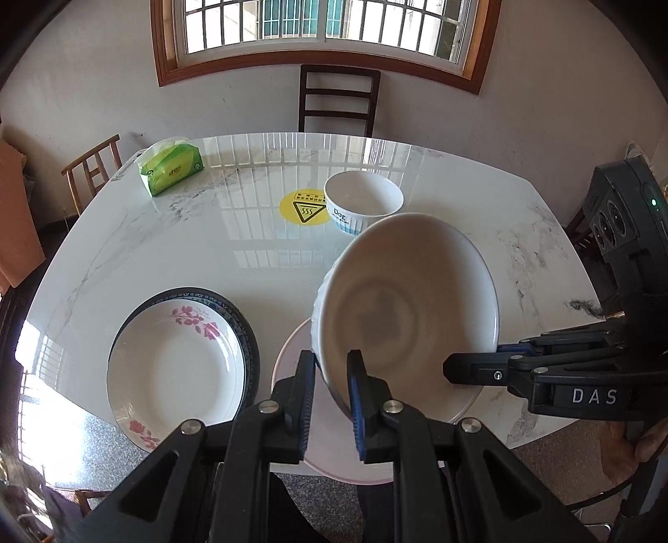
Query: How far away does the green tissue pack sit from the point where this was shot?
Result: 0.392 meters
Query: Is the spot at pixel (216, 277) farther from the camera than the spot at pixel (149, 416), or is it the other way around?
Result: the spot at pixel (216, 277)
Query: If I'm looking through this camera, how far away is the yellow sticker?
Result: 0.394 meters
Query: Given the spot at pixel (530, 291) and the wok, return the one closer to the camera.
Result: no wok in this image
Query: What's the distance to the spot at pixel (507, 285) from the camera position?
Result: 0.337 meters
